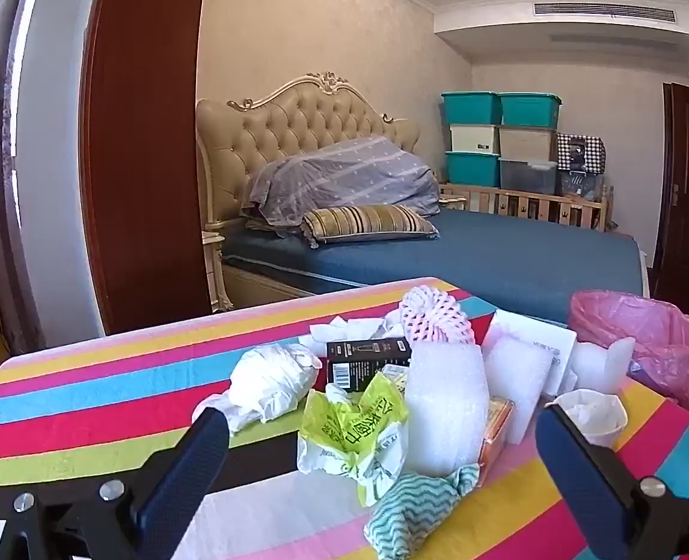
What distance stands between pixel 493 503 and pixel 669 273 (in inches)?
158.44

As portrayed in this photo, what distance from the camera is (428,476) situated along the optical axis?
215 mm

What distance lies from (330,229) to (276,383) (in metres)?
1.247

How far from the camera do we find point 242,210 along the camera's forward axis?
193.6cm

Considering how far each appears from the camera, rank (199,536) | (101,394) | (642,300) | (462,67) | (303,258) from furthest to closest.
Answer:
(462,67) → (303,258) → (642,300) → (101,394) → (199,536)

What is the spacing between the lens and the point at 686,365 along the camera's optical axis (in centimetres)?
30.4

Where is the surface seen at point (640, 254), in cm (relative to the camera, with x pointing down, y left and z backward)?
(-17.6, -158.1, -153.6)

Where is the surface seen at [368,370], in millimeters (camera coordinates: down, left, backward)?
(84, -22, -340)

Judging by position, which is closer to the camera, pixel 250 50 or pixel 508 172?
pixel 250 50

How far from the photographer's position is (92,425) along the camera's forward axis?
290mm

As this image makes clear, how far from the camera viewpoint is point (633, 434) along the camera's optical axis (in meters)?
0.240

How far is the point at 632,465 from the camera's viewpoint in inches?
8.17

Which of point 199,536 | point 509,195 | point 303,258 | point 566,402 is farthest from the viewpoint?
point 509,195

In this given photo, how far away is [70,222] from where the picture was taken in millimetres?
1116

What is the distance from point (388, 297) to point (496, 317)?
25.1cm

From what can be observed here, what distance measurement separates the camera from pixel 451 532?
190 millimetres

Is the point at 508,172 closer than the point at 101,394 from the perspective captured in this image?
No

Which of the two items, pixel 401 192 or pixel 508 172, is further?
pixel 508 172

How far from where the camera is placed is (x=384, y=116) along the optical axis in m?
2.934

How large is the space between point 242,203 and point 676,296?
143.50 inches

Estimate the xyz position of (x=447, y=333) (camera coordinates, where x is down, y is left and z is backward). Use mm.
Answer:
(48, -93, -324)

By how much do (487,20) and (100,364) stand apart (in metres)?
4.033

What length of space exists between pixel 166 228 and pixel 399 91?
2.923 metres
